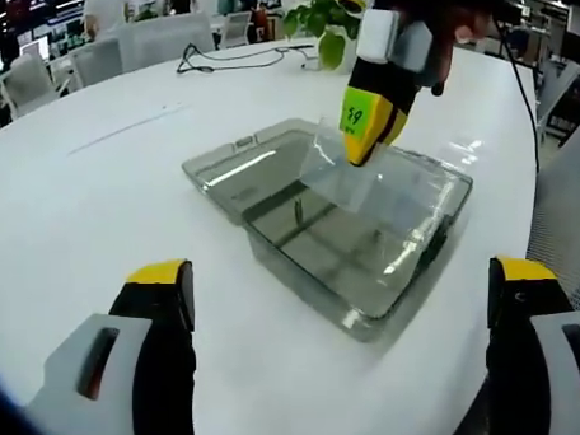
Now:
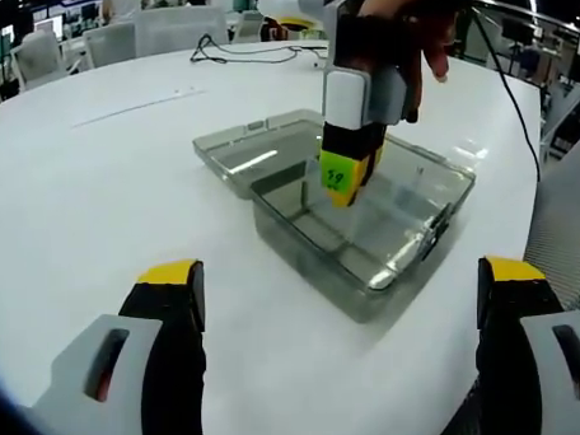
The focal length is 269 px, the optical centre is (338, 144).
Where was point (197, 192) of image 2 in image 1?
[192, 218]
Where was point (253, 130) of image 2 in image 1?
[243, 146]
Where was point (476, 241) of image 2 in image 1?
[474, 248]
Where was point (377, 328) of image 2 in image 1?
[380, 346]
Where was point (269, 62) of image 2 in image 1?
[256, 67]
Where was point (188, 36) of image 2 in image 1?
[176, 44]
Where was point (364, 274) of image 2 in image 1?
[362, 294]
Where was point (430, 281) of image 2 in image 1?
[431, 293]
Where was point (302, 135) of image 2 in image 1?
[294, 146]
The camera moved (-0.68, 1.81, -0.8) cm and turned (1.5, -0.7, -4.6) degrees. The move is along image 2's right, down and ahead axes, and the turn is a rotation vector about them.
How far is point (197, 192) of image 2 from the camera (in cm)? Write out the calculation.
In image 1: (192, 218)
Lens distortion: too large to triangulate
Depth by eye ≈ 22.7 cm
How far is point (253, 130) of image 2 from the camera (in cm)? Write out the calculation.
In image 1: (243, 146)
Lens distortion: small
Corrected for the turn = (243, 146) rotated by (-1.5, 0.7, 4.6) degrees = (247, 146)
Parallax in y = 146 - 130 = 16 px
Pixels from centre = 146 - 144 = 2 px
Depth = (focal length × move down - pixels from centre × move ahead) / parallax = (269 × 1.81 - 2 × (-0.8)) / 16 = (486.89 - (-1.6)) / 16 = 488.49 / 16 = 30.5 cm
